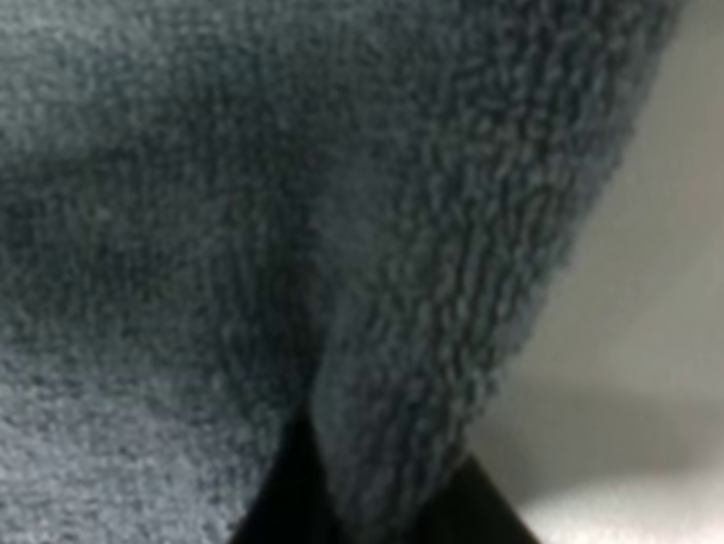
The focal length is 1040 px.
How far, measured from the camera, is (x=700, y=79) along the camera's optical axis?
9.8cm

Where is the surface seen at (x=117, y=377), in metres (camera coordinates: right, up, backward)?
(-0.027, -0.012, -0.117)

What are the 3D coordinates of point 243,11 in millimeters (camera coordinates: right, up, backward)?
(-12, 27, -105)

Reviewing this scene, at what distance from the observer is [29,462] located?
11.9 cm

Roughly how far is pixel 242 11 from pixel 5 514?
6.4 centimetres

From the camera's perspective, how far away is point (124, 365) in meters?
0.116

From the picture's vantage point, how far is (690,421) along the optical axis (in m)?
0.110

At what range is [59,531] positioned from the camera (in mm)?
120

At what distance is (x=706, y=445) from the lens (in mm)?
111

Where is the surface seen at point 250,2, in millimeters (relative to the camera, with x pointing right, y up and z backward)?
(-11, 27, -104)

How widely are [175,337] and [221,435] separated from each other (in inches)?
0.48

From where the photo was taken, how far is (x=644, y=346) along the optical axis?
108 mm

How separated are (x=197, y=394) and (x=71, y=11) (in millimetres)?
44

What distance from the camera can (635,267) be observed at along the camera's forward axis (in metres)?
0.105

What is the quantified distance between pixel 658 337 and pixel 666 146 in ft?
0.065

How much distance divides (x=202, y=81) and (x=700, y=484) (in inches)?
2.64

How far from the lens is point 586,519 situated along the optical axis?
11.5 centimetres
